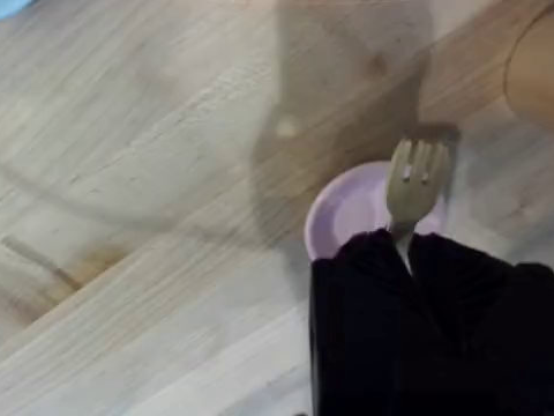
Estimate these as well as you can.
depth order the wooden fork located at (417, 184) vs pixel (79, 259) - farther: pixel (79, 259)
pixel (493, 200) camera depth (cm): 24.2
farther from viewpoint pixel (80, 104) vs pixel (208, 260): pixel (208, 260)
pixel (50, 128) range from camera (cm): 19.9
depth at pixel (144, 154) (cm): 20.9
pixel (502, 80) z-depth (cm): 20.7
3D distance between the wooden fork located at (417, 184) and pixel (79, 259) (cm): 17.9
